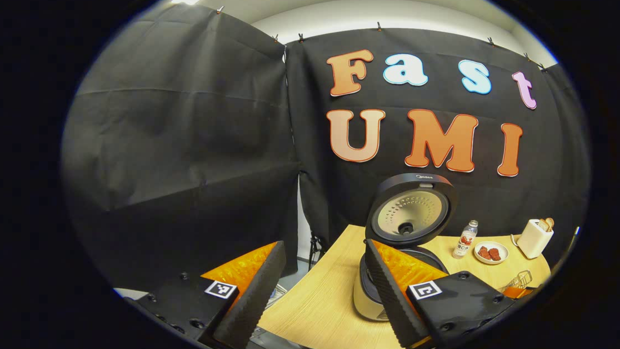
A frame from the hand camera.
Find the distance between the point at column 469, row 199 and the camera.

595 mm

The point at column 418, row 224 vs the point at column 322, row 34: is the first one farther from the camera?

no

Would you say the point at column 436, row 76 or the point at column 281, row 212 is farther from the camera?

the point at column 281, row 212

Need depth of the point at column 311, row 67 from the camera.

812 mm

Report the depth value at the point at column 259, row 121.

774 mm

